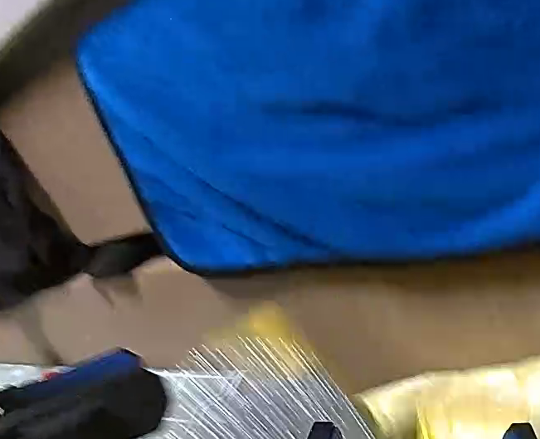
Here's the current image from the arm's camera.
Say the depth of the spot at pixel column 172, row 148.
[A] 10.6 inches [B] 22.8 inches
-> [A]
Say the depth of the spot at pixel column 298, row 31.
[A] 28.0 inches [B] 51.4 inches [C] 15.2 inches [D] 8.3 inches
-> [D]
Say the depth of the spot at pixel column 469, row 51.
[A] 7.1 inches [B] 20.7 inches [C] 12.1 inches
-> [A]
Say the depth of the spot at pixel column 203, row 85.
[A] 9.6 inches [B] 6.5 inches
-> [A]
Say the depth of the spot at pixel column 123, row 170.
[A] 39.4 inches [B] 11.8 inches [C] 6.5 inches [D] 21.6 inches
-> [B]
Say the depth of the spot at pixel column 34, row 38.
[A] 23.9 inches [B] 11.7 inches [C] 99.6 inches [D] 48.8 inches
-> [B]
